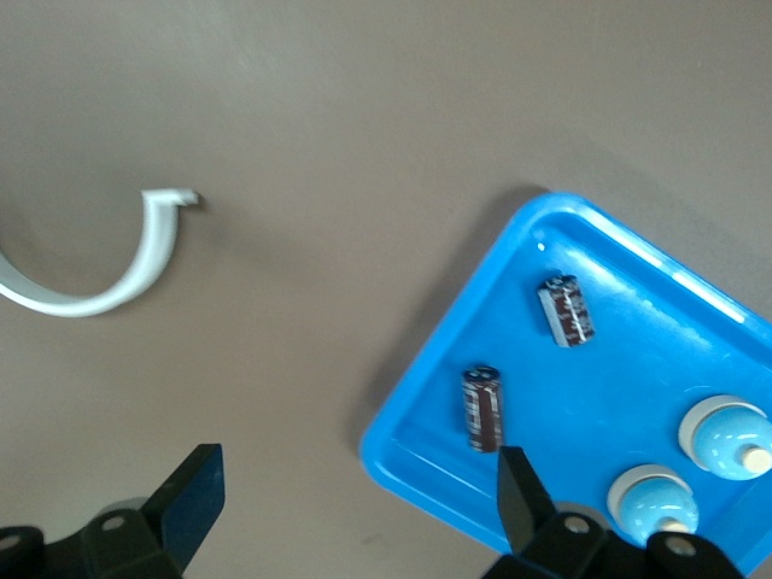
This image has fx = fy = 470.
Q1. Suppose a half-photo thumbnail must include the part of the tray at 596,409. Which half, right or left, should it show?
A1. right

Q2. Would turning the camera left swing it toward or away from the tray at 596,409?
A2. away from

